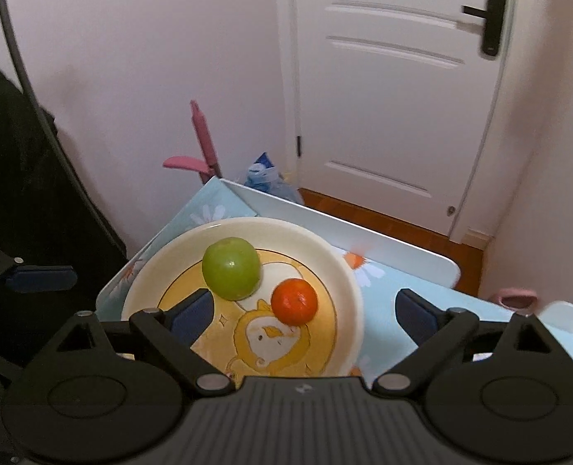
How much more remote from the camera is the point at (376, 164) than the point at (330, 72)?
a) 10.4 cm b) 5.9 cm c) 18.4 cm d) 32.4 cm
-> c
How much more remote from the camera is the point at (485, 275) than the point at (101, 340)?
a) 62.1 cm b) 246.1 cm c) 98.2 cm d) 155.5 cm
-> c
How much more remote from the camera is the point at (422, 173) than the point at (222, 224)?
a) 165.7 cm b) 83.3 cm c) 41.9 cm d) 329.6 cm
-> b
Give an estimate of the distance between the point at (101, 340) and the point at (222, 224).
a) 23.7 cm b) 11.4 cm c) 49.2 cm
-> a
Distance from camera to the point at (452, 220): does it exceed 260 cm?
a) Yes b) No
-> b
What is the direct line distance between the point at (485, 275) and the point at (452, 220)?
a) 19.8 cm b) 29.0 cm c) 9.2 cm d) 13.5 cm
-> b
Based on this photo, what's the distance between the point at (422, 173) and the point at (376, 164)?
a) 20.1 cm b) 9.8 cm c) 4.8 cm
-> a
